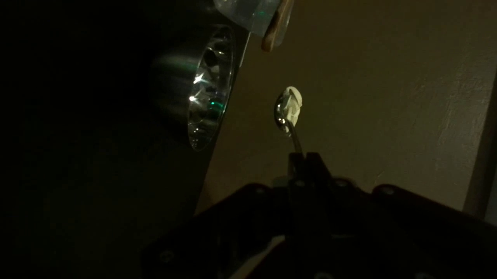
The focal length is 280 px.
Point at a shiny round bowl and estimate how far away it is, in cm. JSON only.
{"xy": [194, 67], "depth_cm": 22.4}
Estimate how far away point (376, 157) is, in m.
0.564
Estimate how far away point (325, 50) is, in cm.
59.4
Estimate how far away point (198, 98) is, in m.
0.289
